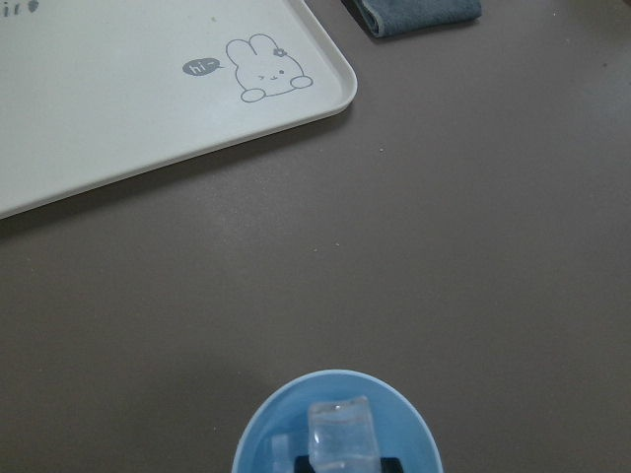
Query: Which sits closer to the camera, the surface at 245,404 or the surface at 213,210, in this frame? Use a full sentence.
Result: Out of the surface at 245,404 and the surface at 213,210, closest to the camera is the surface at 245,404.
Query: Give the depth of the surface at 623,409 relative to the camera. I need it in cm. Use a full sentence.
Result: The surface at 623,409 sits 28.6 centimeters from the camera.
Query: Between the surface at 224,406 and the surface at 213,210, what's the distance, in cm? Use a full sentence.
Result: Taking depth into account, the surface at 224,406 and the surface at 213,210 are 11.9 centimeters apart.
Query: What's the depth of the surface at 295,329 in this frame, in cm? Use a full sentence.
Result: Relative to the camera, the surface at 295,329 sits at a depth of 26.7 centimeters.
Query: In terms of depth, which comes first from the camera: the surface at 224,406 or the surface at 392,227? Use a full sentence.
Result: Of the two, the surface at 224,406 and the surface at 392,227, the one nearest the camera is the surface at 224,406.
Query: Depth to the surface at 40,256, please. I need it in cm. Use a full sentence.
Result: From the lens, the surface at 40,256 is about 25.7 centimeters away.
